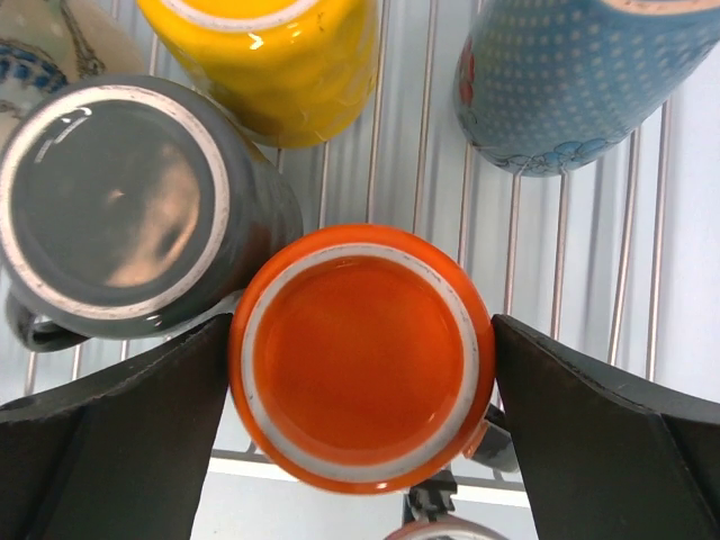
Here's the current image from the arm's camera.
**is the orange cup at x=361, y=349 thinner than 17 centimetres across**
yes

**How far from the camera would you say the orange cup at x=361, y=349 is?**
The depth of the orange cup at x=361, y=349 is 13.4 centimetres.

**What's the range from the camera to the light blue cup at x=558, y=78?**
Relative to the camera, the light blue cup at x=558, y=78 sits at a depth of 14.1 centimetres.

